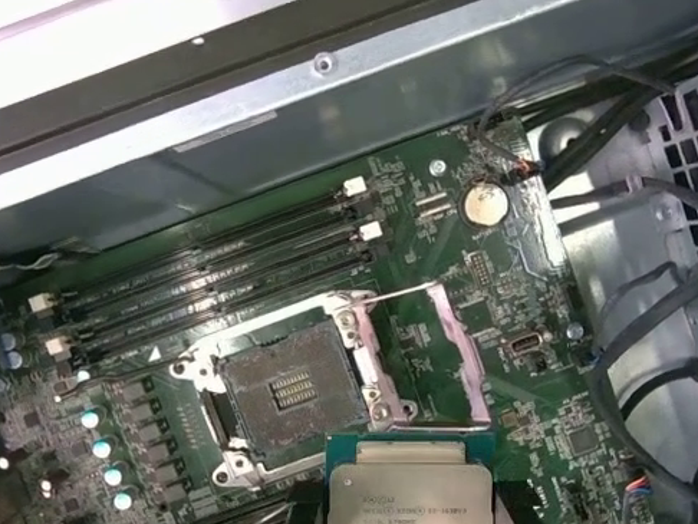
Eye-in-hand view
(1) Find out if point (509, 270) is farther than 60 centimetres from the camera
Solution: No
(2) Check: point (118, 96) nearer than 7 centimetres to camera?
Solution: No
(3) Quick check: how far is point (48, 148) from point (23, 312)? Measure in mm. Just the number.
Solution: 187
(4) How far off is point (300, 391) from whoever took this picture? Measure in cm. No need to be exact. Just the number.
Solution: 27
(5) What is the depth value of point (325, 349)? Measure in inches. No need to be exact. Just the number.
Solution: 10
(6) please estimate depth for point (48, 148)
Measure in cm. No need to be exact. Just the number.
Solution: 12
